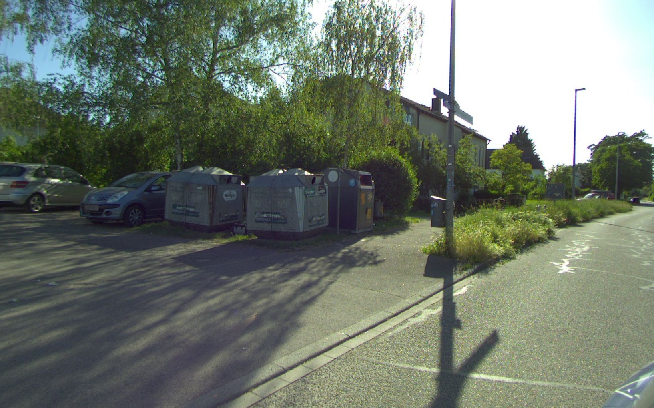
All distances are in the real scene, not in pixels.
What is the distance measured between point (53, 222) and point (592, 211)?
1127 inches

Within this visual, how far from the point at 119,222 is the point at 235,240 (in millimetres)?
4194

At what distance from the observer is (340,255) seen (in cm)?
783

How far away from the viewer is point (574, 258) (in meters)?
9.42

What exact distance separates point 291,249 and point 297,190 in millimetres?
1312

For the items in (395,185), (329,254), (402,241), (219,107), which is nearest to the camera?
(329,254)

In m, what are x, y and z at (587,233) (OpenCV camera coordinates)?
(9.66, 1.05, 15.23)

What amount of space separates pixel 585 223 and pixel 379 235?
14.8 metres

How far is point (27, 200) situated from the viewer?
39.9ft

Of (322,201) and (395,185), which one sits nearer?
(322,201)

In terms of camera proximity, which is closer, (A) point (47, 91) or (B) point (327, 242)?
(B) point (327, 242)

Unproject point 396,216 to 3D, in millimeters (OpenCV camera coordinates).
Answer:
(2792, 496, 16359)

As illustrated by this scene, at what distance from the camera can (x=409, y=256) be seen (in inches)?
320

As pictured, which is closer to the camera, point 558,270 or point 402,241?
point 558,270

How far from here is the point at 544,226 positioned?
13.8 metres

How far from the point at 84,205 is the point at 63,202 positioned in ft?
16.6

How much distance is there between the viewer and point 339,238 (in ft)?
31.5

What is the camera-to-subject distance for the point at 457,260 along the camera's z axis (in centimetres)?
806

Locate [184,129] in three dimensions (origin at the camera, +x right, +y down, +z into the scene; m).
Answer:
(-5.64, -2.86, 15.45)

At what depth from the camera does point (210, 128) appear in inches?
623

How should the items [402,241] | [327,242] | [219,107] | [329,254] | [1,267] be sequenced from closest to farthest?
[1,267] < [329,254] < [327,242] < [402,241] < [219,107]

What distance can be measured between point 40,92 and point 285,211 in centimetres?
1079

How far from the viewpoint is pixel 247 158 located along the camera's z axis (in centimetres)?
1445
